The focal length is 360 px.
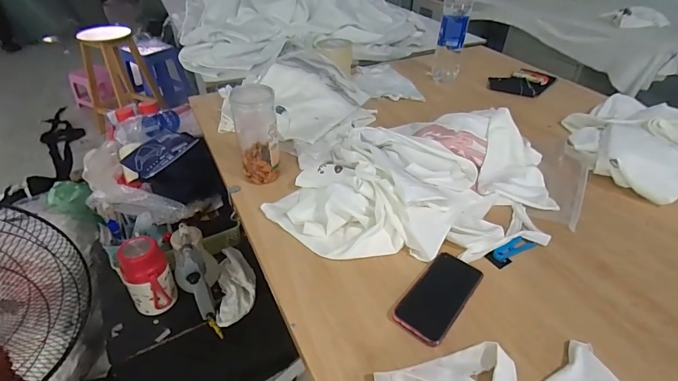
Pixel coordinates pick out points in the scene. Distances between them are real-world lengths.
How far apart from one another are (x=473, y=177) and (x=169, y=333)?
78.9 cm

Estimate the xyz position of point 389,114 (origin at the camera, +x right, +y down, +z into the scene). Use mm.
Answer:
(147, -221, 1054)

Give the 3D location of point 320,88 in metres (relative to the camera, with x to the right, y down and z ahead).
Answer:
(-0.051, -0.282, 1.003)

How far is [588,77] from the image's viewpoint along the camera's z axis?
2.032 metres

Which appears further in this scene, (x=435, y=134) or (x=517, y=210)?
(x=435, y=134)

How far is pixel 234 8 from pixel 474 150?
132.1 cm

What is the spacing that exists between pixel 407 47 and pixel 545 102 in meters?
0.590

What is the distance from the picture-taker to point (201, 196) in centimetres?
106.5

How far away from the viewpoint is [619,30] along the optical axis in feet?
5.918

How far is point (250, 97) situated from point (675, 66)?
1.956m

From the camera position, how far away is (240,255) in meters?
1.008

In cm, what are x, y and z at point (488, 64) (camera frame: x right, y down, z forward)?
(55.3, -46.6, 134.5)

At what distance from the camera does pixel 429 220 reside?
620 mm

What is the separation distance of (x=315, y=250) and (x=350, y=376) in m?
0.220

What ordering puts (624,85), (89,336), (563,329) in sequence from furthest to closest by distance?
1. (624,85)
2. (89,336)
3. (563,329)

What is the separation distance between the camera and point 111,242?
2.984 ft

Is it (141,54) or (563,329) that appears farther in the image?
(141,54)

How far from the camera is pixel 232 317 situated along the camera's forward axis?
0.918 meters

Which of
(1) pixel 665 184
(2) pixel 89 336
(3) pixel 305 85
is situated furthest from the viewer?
(2) pixel 89 336

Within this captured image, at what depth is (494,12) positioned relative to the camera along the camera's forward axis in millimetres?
2323

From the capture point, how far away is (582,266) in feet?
2.055

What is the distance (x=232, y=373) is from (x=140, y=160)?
2.389ft
